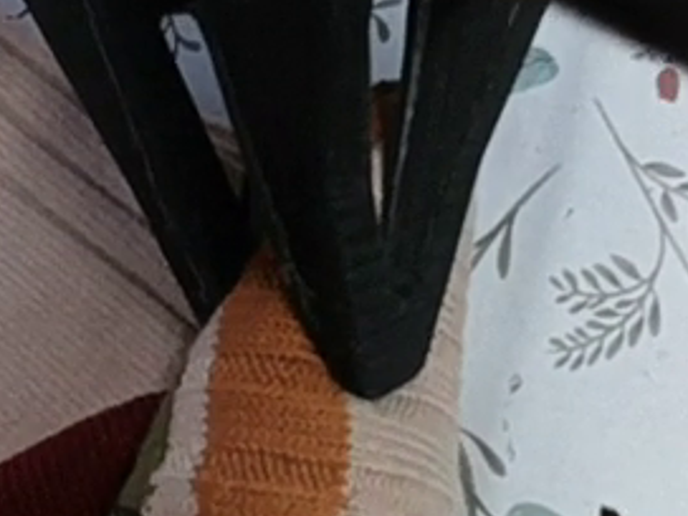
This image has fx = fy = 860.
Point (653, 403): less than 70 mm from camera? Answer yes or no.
No.

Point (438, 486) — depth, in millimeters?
115

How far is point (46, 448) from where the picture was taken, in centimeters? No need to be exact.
13

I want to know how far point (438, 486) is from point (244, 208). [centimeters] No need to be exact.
5

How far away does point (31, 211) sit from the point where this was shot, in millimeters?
157

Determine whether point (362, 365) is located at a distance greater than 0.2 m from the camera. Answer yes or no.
No.

